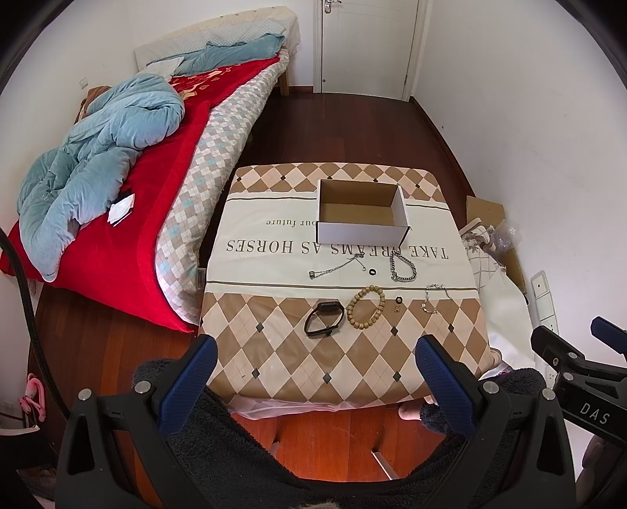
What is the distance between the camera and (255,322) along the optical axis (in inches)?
16.37

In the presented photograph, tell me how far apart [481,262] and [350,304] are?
65.0 centimetres

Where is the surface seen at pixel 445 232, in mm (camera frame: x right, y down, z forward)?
(314, -80, 517)

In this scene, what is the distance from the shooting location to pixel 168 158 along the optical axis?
58.7 centimetres

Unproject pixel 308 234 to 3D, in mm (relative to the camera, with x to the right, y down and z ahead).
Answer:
(-15, -65, 508)

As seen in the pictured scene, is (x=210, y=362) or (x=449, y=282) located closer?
(x=210, y=362)

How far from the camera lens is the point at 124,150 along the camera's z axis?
0.545 meters

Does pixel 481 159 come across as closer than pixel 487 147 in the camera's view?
No

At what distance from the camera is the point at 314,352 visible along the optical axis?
15.37 inches

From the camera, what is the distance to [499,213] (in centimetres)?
83.0

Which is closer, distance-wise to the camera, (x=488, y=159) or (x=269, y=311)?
(x=269, y=311)

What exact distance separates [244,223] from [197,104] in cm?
67.4

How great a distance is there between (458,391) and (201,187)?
2.226 ft

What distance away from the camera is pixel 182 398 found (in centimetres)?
7.1

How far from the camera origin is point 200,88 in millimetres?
988

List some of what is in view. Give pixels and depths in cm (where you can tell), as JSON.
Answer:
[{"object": "fine chain bracelet", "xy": [433, 297]}, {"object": "closed door", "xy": [368, 42]}, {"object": "black band", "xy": [324, 318]}, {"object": "thick silver chain", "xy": [401, 266]}, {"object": "bed", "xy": [129, 168], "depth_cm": 57.9}, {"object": "thin silver necklace", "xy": [337, 267]}]

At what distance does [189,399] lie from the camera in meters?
0.076

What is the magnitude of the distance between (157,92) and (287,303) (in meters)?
0.896
